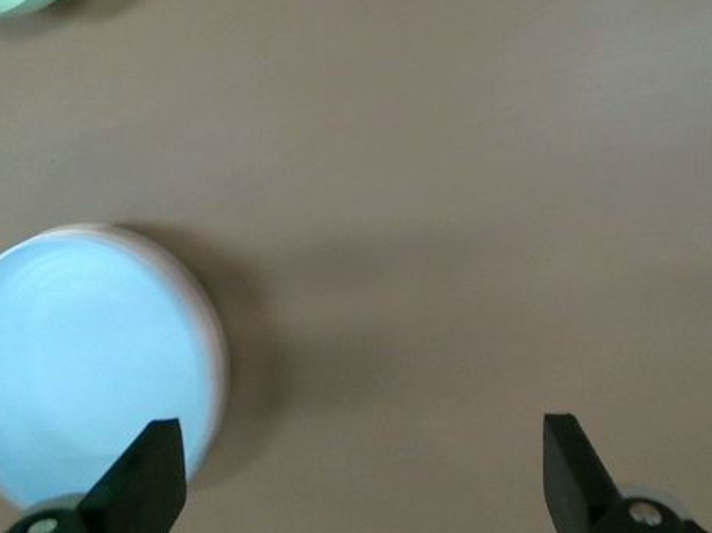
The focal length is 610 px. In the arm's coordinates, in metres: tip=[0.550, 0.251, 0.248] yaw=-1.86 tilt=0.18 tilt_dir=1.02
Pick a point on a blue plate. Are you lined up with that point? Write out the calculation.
Blue plate: at (82, 338)
Where the gripper would land: (450, 271)
Offset right in the image ≈ -0.253 m
Offset up in the image ≈ -0.048 m
Image right, in the arm's axes = (cos(yaw), sin(yaw)) = (cos(-1.86), sin(-1.86)) = (-0.285, -0.958)
Image up, in the arm's axes = (-sin(yaw), cos(yaw)) = (0.958, -0.285)
Move = offset right × image right + offset up × image up = -0.253 × (-0.285, -0.958) + (-0.048) × (0.958, -0.285) = (0.026, 0.256) m
Goal = tip + move = (0.550, 0.251) + (0.026, 0.256) = (0.576, 0.507) m
Length of the move = √(0.026² + 0.256²) = 0.257 m
Lined up (within 0.02 m)? 0.257 ≥ 0.02, so no
